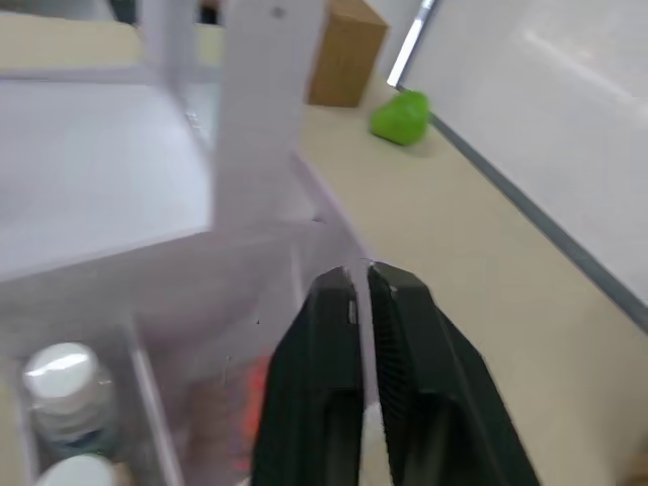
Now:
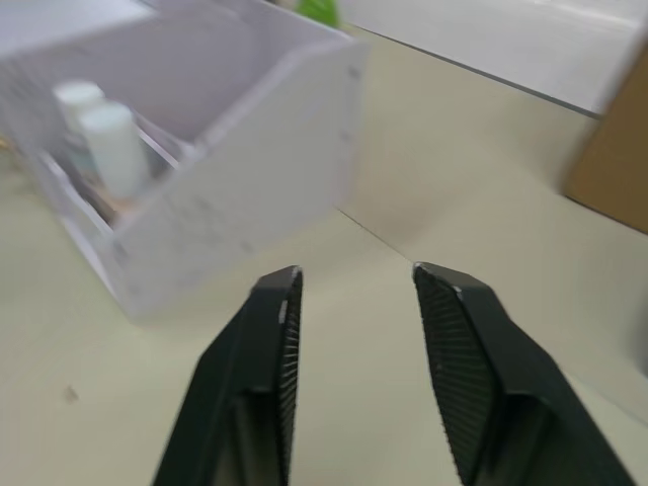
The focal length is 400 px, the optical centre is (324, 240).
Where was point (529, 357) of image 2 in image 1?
on the gripper
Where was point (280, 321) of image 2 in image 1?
on the gripper
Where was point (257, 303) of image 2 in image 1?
on the gripper
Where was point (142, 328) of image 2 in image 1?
out of view
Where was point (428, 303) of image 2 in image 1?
on the gripper
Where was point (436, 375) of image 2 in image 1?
on the gripper
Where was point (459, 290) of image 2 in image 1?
on the gripper
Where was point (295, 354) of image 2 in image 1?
on the gripper
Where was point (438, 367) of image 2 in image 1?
on the gripper
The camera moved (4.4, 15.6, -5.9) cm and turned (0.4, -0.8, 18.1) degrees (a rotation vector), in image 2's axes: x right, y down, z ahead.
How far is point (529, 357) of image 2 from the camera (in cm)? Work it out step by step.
Same point in image 1: it moves with the camera, so can't triangulate
Estimated depth ≈ 6.1 cm
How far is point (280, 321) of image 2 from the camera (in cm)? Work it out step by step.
Same point in image 1: it moves with the camera, so can't triangulate
Estimated depth ≈ 6.9 cm
